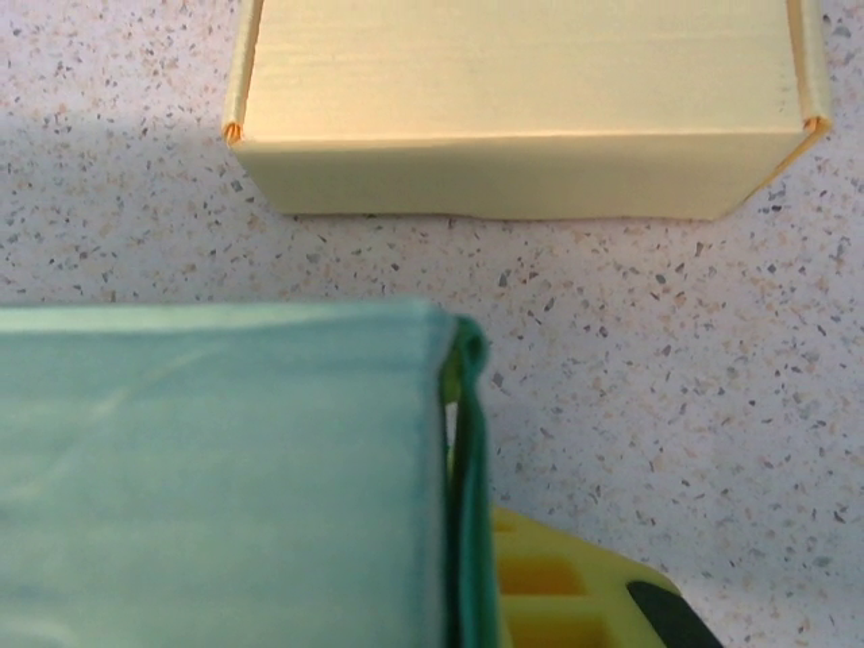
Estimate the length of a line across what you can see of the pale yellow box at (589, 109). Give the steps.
Real size ≈ 15.0 cm
Opposite edges: (226, 109), (829, 109)
Size in pixels = 829 - 226 = 603 px
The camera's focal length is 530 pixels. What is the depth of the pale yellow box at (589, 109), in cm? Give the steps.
Distance = focal length · real size / size in pixels = 530 · 15.0 / 603 = 13.2 cm
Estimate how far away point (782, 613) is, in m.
0.138
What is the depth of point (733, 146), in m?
0.129
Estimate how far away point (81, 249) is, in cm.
18.3
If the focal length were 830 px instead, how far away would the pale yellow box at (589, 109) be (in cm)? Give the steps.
Distance = focal length · real size / size in pixels = 830 · 15.0 / 603 = 20.6 cm
